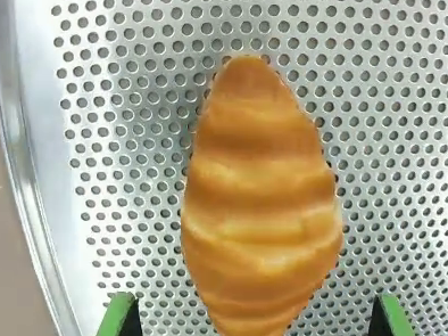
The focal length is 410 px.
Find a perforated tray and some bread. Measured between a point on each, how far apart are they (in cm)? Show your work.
Perforated tray: at (411, 24), depth ≈ 16.7 cm
Bread: at (259, 215), depth ≈ 15.0 cm
Offset across the image ≈ 10.7 cm
Depth offset = 16.7 − 15.0 = 1.7 cm
Distance = √(offset across the image² + depth offset²) = √(10.7² + 1.7²) = 10.8 cm
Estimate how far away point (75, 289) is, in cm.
20.9
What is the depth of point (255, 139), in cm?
14.8
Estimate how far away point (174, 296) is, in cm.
21.5
